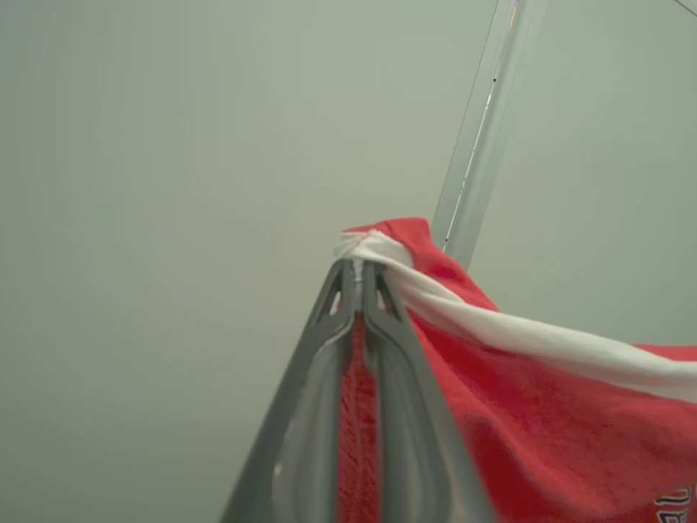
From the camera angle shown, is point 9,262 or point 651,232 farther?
point 651,232

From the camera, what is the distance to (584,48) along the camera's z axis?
475mm

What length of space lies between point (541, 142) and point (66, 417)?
27.04 inches

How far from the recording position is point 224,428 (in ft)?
1.43

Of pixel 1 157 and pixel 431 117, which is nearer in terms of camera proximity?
pixel 1 157

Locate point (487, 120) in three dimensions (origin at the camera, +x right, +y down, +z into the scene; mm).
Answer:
(186, -189, 466)

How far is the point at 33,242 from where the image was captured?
345 mm

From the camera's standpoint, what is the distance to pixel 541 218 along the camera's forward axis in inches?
20.40

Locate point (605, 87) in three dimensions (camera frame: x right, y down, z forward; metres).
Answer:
(0.377, -0.255, 0.497)

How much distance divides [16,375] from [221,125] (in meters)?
0.34

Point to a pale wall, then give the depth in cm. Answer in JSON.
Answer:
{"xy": [100, 182], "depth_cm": 35.5}

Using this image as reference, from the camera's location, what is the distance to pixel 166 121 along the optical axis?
363 mm

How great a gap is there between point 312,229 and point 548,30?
41.3cm

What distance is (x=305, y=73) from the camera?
39.6 centimetres

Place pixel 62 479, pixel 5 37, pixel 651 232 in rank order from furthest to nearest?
pixel 651 232 > pixel 62 479 > pixel 5 37

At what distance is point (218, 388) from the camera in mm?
425

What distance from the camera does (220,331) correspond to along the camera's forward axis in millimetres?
415

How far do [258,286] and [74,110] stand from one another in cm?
26.1
